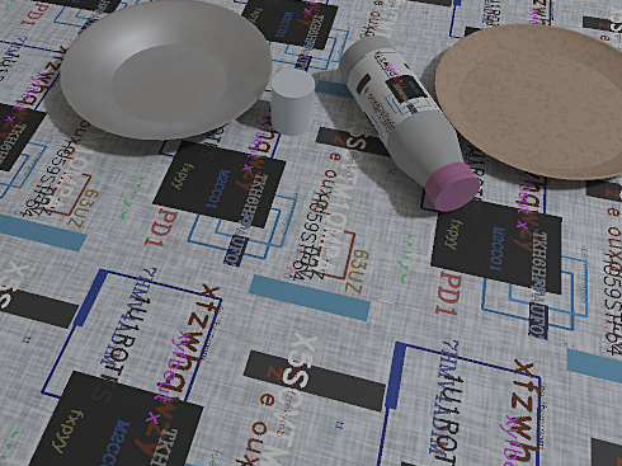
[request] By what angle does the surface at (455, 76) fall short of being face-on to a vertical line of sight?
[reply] 29°.
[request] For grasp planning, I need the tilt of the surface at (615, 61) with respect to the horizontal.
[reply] 35°.
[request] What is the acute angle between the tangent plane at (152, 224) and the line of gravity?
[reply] 90°.
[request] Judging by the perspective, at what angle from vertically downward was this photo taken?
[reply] 36°.
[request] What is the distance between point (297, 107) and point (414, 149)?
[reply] 8.2 centimetres.
